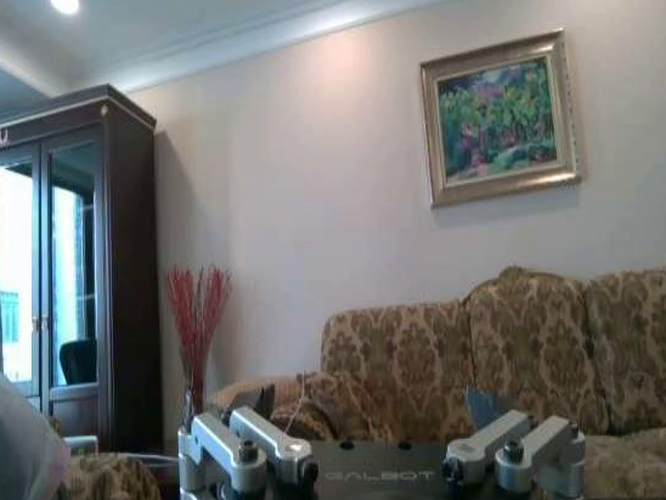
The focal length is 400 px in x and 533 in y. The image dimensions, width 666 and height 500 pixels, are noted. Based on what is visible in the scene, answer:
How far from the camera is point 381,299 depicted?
2.218m

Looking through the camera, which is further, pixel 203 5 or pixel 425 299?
pixel 203 5

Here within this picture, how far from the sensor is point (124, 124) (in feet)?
7.907

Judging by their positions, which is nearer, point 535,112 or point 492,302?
point 492,302

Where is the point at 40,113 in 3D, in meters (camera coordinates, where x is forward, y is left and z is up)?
(2.381, 1.721, 0.600)

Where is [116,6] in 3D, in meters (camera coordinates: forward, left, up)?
(2.425, 1.300, 1.093)

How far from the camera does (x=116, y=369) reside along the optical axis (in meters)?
2.163

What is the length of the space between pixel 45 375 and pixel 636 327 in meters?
2.973

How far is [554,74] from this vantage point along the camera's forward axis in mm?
2100

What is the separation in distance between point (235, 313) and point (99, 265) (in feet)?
2.494

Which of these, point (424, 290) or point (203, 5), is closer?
point (424, 290)

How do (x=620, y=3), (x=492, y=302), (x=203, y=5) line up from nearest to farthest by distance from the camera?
(x=492, y=302), (x=620, y=3), (x=203, y=5)

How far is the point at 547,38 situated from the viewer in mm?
2122

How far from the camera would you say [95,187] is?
7.385 ft

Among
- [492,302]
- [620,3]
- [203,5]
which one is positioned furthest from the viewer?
[203,5]

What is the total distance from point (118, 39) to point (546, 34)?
264.5cm

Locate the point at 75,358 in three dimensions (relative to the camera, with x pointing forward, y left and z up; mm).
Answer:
(2204, 1425, -452)

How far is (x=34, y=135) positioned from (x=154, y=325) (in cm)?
108.7

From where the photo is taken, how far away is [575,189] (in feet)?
6.692

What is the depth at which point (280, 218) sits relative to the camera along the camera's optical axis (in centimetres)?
243.6

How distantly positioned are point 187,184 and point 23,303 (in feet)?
3.431

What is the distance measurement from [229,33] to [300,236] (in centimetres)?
113.1

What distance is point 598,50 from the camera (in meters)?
2.084
